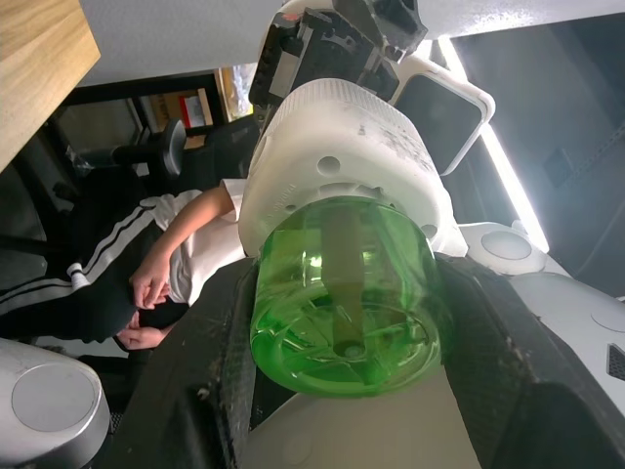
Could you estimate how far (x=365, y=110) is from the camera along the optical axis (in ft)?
0.325

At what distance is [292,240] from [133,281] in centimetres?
85.4

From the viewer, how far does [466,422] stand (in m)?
0.074

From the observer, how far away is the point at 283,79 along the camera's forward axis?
0.160 metres

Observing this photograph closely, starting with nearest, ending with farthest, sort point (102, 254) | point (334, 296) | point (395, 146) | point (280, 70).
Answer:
point (334, 296)
point (395, 146)
point (280, 70)
point (102, 254)

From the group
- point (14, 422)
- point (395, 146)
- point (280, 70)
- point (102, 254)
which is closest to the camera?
point (395, 146)

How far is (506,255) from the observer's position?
250 mm

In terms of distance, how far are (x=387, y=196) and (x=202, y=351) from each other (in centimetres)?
5.5

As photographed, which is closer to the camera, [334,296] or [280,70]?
[334,296]

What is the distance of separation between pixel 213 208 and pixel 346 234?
2.886ft

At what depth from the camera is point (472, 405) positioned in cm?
7.2

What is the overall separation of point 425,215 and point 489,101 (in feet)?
0.354

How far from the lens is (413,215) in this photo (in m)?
0.098

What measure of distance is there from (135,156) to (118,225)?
0.537 feet

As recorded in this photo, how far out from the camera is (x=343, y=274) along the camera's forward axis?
7.1cm

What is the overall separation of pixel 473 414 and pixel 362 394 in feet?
0.077

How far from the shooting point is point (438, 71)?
0.564 feet

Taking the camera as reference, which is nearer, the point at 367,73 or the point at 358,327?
the point at 358,327

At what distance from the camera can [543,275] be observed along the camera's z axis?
233 millimetres

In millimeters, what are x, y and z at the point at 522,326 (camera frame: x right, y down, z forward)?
(36, 16, 65)

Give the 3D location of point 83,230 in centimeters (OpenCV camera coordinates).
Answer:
(-51.0, -0.7, 84.9)

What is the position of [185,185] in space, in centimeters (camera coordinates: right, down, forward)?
(-32.2, -12.2, 97.1)

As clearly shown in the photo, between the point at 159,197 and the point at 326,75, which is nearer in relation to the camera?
the point at 326,75
